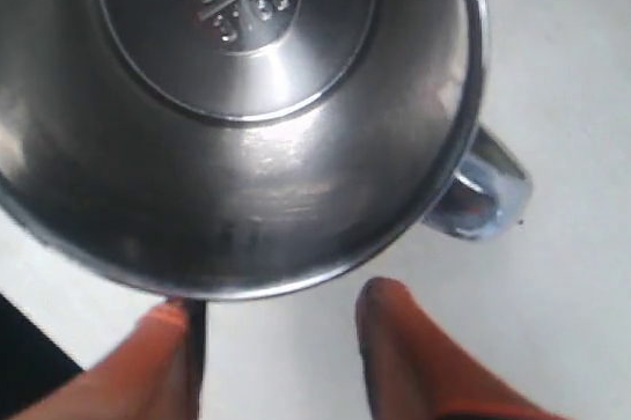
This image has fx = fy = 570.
What left-right and up-down translation of the end effector aligns it with the mug seen at (213, 91), leaving depth alone?
1) right by 2.2 cm, then up by 3.6 cm
2) left by 2.2 cm, then up by 3.6 cm
3) right by 2.2 cm, then down by 3.6 cm
4) left by 2.2 cm, then down by 3.6 cm
-> 2) left by 2.2 cm, then up by 3.6 cm
Suppose you drive the end effector forward by 10 cm. Would you still come up short of the mug seen at (213, 91)?
1) No
2) Yes
-> 1) No
